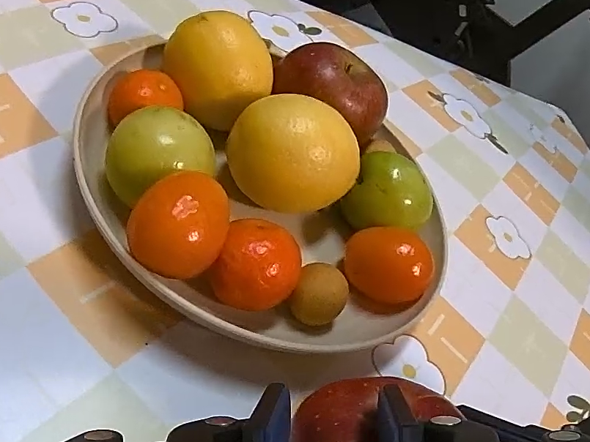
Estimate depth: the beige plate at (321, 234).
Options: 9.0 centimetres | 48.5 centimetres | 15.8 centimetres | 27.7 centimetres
27.7 centimetres
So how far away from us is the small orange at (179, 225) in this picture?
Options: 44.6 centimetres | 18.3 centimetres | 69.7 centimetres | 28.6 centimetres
18.3 centimetres
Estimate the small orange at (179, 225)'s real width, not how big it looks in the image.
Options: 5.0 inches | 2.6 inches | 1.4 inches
1.4 inches
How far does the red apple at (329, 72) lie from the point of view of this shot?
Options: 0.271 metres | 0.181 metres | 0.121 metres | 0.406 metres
0.271 metres
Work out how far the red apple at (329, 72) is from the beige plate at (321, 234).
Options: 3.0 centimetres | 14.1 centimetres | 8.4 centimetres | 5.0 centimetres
8.4 centimetres
